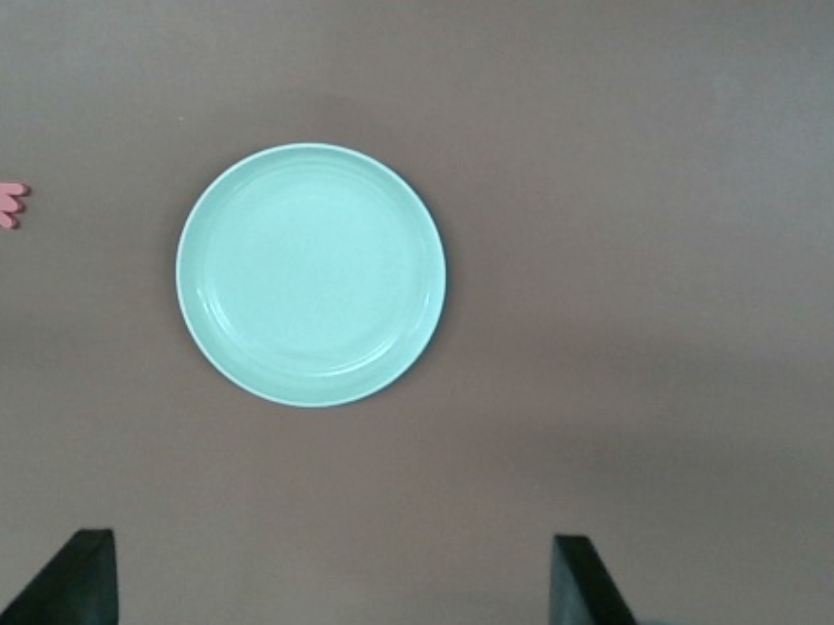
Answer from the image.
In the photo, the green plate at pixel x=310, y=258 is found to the left of the gripper.
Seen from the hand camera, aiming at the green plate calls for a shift up.
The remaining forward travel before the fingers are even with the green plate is 40.8 cm.
